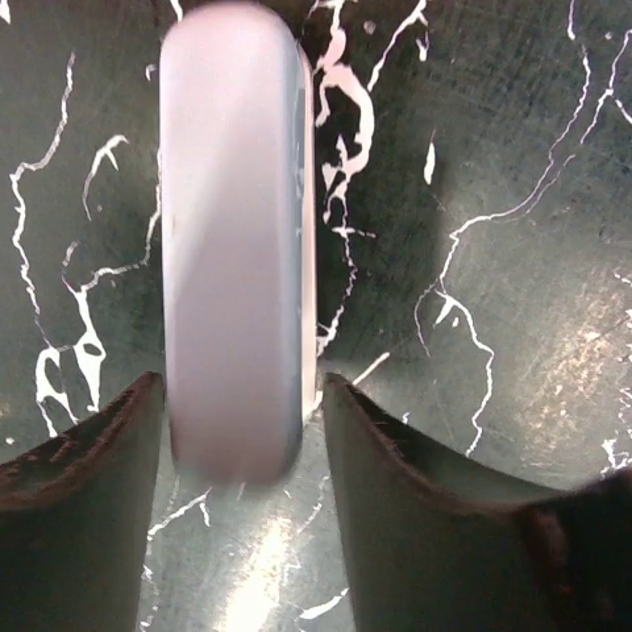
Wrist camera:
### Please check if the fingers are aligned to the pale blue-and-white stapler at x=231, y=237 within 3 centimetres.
no

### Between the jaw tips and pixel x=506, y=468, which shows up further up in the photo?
the jaw tips

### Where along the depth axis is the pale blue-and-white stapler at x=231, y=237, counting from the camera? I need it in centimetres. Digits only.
11.5

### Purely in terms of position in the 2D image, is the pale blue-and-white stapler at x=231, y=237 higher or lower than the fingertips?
higher

